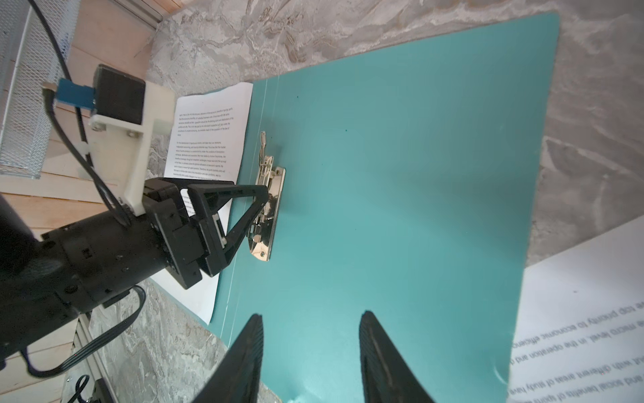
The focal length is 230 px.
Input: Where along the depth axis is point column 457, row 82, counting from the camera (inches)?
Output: Somewhere near 6.6 in.
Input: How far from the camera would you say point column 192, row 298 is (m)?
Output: Close to 0.312 m.
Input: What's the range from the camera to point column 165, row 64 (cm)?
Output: About 47.2 cm.
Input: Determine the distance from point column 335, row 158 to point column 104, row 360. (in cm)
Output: Close to 60.9 cm.
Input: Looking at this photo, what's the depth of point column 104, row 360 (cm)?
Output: 45.7 cm or so.
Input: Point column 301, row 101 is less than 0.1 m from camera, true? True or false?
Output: false
